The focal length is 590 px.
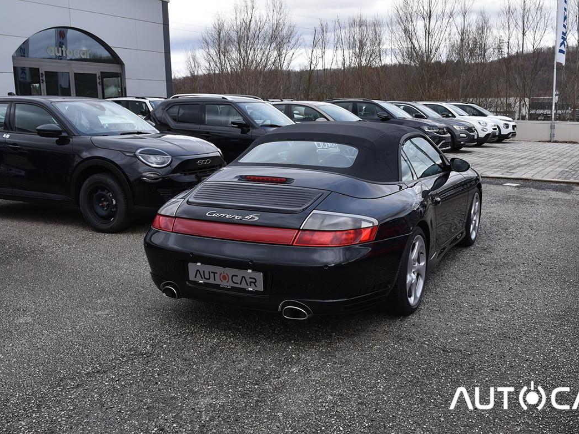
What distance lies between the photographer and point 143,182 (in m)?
6.95

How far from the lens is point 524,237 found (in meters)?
7.08

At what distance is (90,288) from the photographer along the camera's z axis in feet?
17.0

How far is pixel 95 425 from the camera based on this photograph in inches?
118

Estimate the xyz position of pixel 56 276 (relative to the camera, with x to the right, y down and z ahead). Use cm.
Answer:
(-216, 55, 553)

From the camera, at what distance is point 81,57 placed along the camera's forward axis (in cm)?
2249

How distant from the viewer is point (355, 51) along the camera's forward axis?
3763 centimetres

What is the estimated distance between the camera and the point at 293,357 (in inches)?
148

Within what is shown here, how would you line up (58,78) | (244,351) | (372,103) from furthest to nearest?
(58,78) → (372,103) → (244,351)

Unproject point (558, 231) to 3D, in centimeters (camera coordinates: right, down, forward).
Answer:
(343, 18, 745)

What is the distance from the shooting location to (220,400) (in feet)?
10.6

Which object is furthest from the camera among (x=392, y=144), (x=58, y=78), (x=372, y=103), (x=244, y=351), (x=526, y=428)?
(x=58, y=78)

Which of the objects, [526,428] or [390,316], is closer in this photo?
[526,428]

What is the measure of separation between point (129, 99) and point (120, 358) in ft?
48.6

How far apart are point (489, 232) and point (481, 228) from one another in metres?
0.19

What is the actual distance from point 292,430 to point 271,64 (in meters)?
33.5

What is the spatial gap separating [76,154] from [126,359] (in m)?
4.18

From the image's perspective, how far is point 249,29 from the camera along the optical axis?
3483 centimetres

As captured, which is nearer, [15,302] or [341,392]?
[341,392]

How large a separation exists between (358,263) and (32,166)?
211 inches

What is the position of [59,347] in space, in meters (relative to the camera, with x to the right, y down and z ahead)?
(-1.52, 0.87, 3.95)

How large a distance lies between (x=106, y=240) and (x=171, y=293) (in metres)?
3.09
